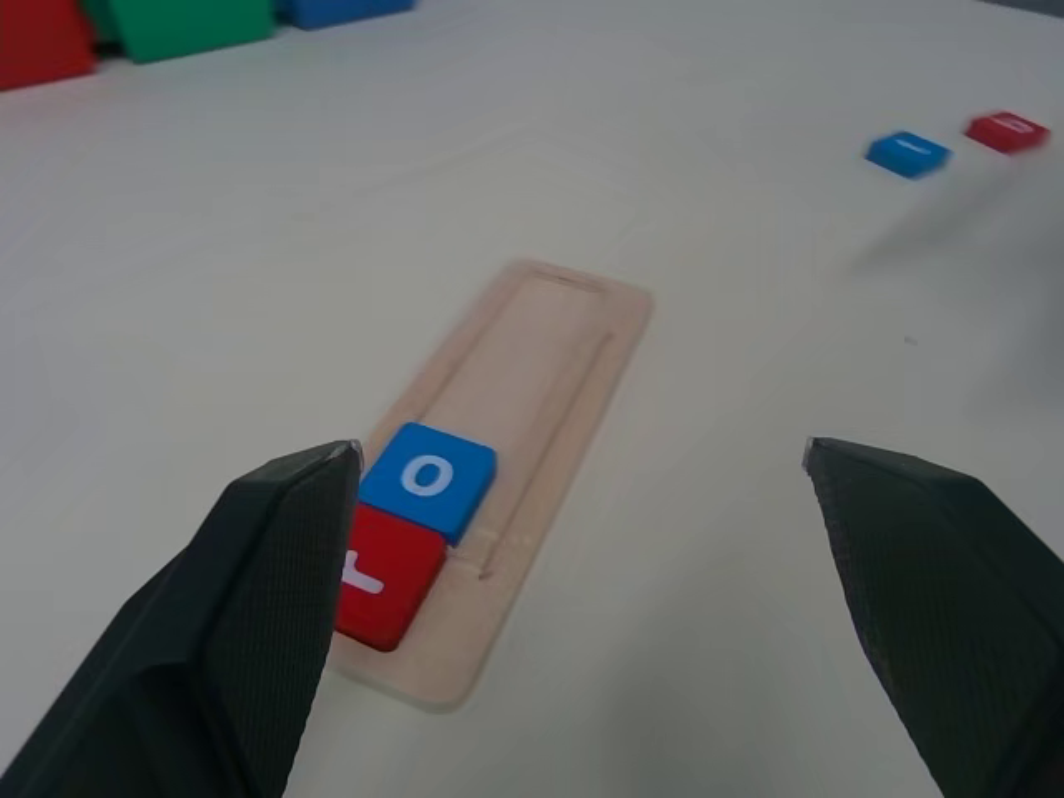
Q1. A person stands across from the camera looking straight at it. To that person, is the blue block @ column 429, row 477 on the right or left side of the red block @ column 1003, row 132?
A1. Right.

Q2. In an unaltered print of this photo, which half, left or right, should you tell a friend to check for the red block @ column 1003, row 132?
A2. Right.

